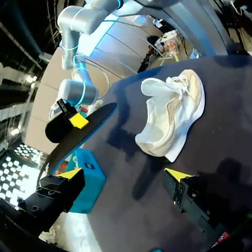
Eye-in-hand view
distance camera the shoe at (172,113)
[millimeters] 228 mm
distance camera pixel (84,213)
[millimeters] 471 mm
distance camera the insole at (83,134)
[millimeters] 173 mm
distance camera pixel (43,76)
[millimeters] 1590 mm
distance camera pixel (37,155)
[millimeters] 5000 mm
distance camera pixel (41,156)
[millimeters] 3120 mm
